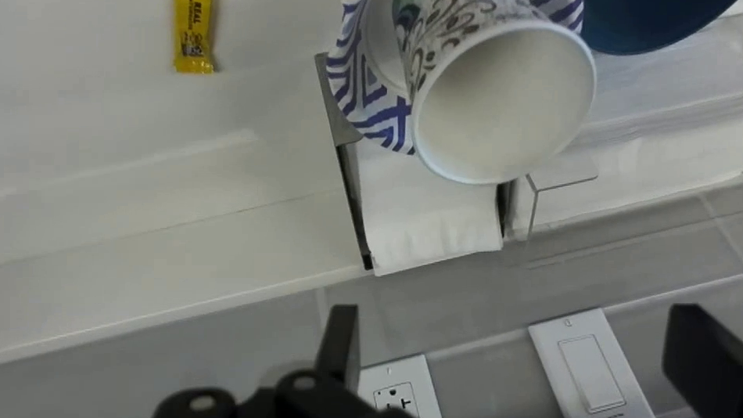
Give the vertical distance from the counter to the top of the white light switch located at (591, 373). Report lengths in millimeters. 281 millimetres.
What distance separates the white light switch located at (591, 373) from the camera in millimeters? 519 millimetres.
